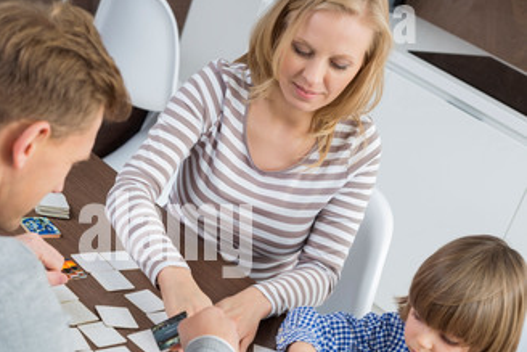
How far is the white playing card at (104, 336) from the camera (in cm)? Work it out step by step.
Edges: (77, 327), (126, 341)
True span ≈ 8.7 cm
Apparent span = √((126 − 77)² + (341 − 327)²) = 51 px
Focal length ≈ 910 px
Distance from the camera = focal length × true span ÷ apparent span = 910 × 8.7 ÷ 51 = 155.2 cm
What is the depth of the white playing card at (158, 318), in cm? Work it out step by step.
Edges: (147, 318), (166, 313)
True span ≈ 3.5 cm
Apparent span = √((166 − 147)² + (318 − 313)²) = 20 px
Distance from the camera = focal length × true span ÷ apparent span = 910 × 3.5 ÷ 20 = 159.2 cm
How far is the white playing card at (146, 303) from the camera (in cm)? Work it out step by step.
Edges: (124, 295), (163, 309)
True span ≈ 7.8 cm
Apparent span = √((163 − 124)² + (309 − 295)²) = 41 px
Distance from the camera = focal length × true span ÷ apparent span = 910 × 7.8 ÷ 41 = 173.1 cm
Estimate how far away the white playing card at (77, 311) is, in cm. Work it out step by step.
Edges: (65, 317), (97, 317)
True span ≈ 5.7 cm
Apparent span = 97 − 65 = 32 px
Distance from the camera = focal length × true span ÷ apparent span = 910 × 5.7 ÷ 32 = 162.1 cm
